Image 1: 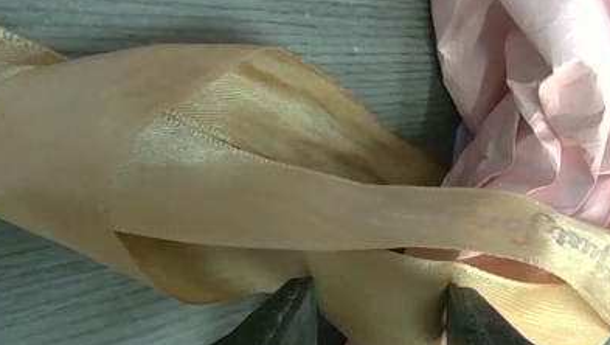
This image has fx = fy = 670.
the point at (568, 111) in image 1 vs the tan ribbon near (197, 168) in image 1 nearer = the tan ribbon near (197, 168) in image 1
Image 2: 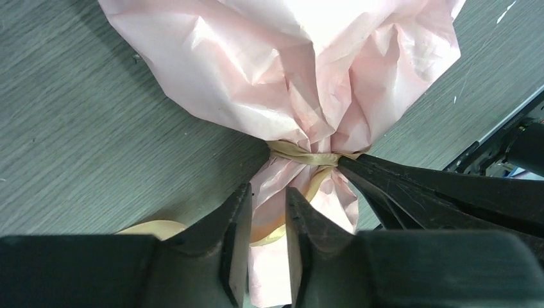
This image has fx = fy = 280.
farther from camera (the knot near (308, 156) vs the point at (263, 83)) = the knot near (308, 156)
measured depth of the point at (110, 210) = 18.0 cm
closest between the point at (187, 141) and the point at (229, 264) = the point at (229, 264)
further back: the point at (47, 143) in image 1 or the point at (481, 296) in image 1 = the point at (481, 296) in image 1
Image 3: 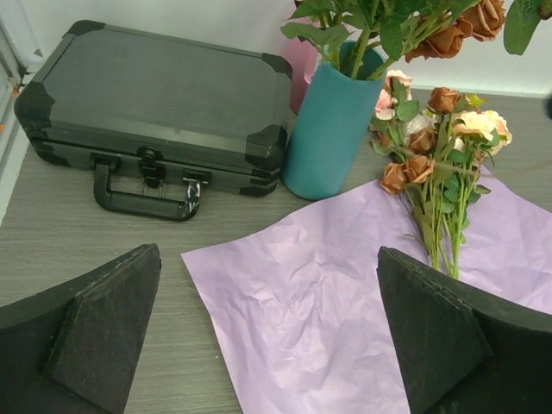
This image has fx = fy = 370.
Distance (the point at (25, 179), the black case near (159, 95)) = 21.8 cm
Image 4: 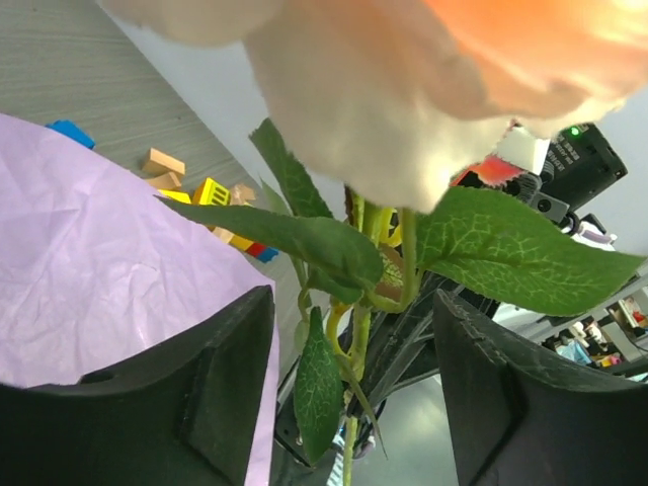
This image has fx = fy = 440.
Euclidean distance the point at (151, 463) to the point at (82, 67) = 72.0 cm
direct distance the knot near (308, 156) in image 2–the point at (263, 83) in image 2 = 5.5 cm
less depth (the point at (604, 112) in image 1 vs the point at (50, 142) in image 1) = the point at (50, 142) in image 1
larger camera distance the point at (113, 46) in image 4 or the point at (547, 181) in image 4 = the point at (113, 46) in image 4
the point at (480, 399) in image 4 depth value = 9.0 cm
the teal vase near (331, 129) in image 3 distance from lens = 44.2 cm
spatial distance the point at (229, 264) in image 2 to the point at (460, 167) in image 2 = 40.2 cm
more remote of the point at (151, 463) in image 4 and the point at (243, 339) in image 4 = the point at (243, 339) in image 4
